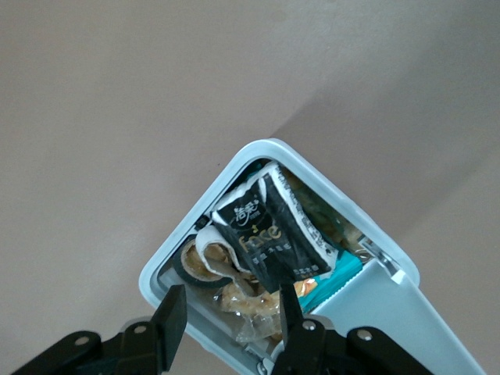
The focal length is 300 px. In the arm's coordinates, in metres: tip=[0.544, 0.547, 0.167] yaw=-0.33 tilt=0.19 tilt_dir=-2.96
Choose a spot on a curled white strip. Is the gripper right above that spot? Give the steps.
Curled white strip: pixel (215, 246)
Where the gripper would land: (242, 272)
Offset right in the image ~ -0.020 m
Offset up in the image ~ 0.013 m
Image right, in the arm's axes = (cos(yaw), sin(yaw)) = (cos(-0.33), sin(-0.33)) = (0.946, -0.324)
Image up, in the arm's axes = (-sin(yaw), cos(yaw)) = (0.324, 0.946)
Move = offset right * image right + offset up * image up = -0.020 * (0.946, -0.324) + 0.013 * (0.324, 0.946) = (-0.015, 0.019) m
Goal = tip + move = (0.544, 0.547) + (-0.015, 0.019) = (0.529, 0.566) m
Distance to move = sqrt((-0.015)**2 + 0.019**2) = 0.024 m
Lined up (within 0.02 m)? 0.024 >= 0.02, so no
